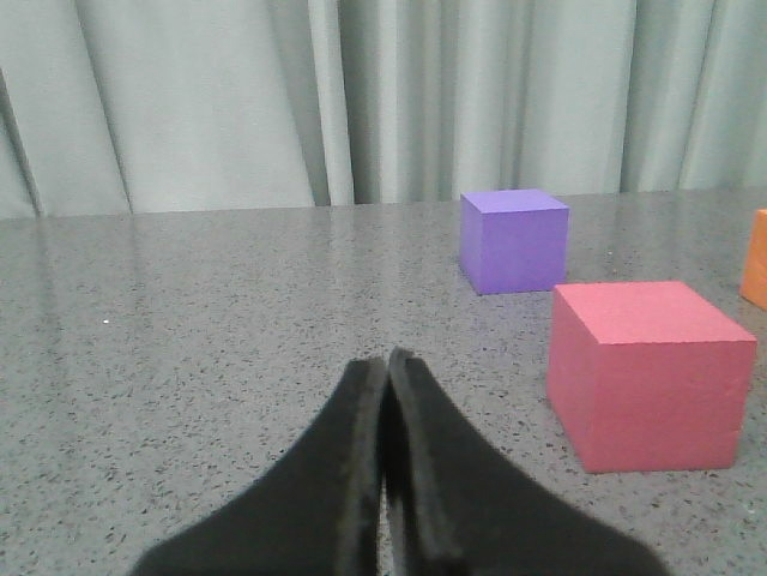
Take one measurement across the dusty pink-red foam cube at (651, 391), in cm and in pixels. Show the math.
Real size ≈ 8.1 cm
Edge pixels: (651, 282), (651, 469)
Size in pixels = 469 - 282 = 187 px
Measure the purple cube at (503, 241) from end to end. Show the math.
Real size ≈ 7.8 cm
Edge pixels: (460, 241), (566, 241)
Size in pixels = 566 - 460 = 106 px
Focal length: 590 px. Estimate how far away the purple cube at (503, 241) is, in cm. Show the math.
Distance from the camera = focal length · real size / size in pixels = 590 · 7.8 / 106 = 43.4 cm
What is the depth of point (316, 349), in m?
0.342
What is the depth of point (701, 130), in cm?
66.3
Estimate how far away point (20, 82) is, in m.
0.578
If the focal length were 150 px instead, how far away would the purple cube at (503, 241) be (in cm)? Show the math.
Distance from the camera = focal length · real size / size in pixels = 150 · 7.8 / 106 = 11.0 cm
